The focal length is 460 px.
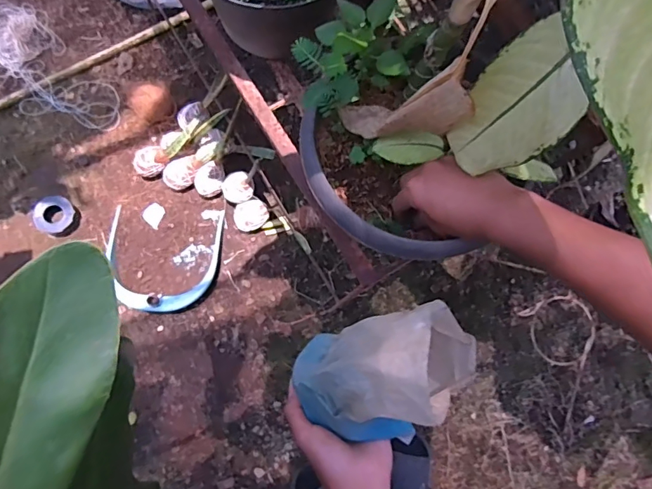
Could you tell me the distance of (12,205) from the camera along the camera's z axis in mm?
1067

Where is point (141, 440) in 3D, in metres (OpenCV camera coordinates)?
(-0.407, 0.430, 1.021)

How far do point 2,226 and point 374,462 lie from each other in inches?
41.32

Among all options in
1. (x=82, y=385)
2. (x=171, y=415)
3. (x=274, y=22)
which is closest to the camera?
(x=82, y=385)

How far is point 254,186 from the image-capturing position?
41.98 inches

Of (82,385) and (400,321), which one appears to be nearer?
(82,385)

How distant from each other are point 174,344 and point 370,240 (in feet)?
2.565

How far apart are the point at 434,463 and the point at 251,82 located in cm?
91.8

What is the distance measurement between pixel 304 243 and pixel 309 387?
579mm

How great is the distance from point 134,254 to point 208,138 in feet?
1.057

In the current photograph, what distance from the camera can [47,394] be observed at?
16.7cm

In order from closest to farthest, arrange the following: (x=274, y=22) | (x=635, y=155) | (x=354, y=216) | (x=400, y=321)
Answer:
(x=635, y=155) < (x=400, y=321) < (x=354, y=216) < (x=274, y=22)

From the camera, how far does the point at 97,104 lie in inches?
44.40

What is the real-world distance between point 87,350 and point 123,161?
41.47 inches

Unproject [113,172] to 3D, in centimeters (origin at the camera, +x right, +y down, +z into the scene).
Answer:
(-52.4, -17.8, 110.7)

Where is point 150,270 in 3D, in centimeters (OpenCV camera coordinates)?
(-40.8, 5.9, 105.8)

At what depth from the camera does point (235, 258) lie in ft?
3.650

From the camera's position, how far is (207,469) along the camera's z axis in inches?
40.34

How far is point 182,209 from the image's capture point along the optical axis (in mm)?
1077

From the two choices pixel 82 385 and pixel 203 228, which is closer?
pixel 82 385

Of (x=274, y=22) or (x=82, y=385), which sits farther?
(x=274, y=22)

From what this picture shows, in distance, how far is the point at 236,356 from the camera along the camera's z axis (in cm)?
107.8

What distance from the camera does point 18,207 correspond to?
1.065 metres
